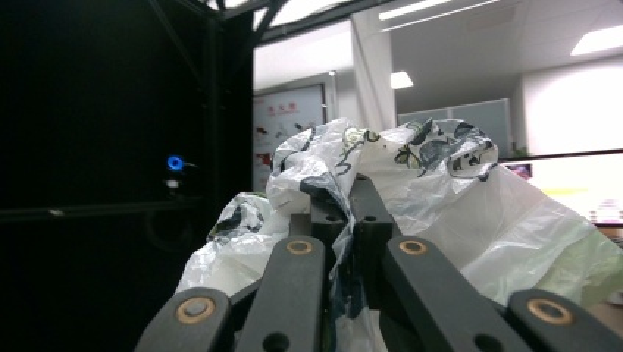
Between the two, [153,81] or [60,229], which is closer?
[60,229]

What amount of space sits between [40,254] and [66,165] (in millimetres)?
316

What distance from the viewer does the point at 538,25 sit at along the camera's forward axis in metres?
2.903

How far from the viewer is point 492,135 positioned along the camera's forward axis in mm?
2021

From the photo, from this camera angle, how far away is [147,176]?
1.402 metres

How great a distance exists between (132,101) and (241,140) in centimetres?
52.9

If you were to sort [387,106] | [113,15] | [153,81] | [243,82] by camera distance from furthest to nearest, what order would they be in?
[387,106] → [243,82] → [153,81] → [113,15]

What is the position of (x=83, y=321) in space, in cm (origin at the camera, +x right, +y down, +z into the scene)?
(-87.2, 55.9, 121.4)

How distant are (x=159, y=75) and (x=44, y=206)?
28.19 inches

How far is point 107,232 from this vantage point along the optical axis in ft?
4.165

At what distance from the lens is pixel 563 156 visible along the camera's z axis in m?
1.520

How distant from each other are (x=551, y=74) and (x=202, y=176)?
3858 millimetres

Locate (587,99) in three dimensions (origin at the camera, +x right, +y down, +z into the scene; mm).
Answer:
(2876, -807, 3282)

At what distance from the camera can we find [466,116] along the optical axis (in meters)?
2.096

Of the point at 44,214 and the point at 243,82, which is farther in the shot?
the point at 243,82

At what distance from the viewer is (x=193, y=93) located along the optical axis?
162.1 centimetres

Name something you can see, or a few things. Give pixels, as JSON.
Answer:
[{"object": "white plastic bag", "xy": [441, 198]}]

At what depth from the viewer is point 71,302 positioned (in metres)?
1.175
